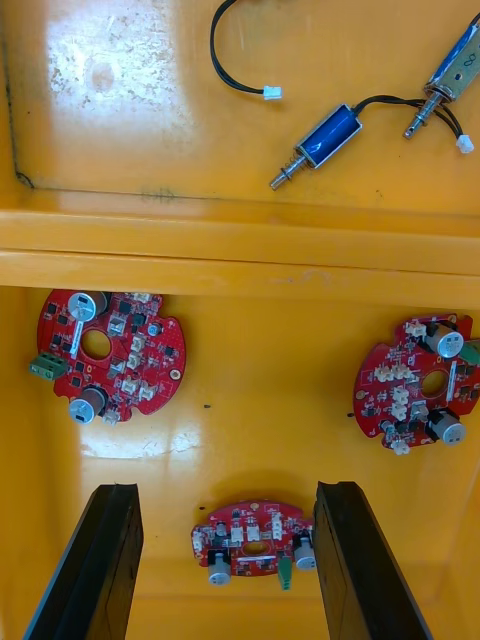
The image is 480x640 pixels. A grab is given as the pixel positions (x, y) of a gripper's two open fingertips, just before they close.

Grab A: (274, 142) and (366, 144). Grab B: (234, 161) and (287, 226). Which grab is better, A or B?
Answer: A

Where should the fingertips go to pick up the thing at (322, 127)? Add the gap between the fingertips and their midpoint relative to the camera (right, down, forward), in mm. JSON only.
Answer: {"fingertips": [[286, 122], [331, 181]], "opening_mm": 38, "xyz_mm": [41, -82, 203]}

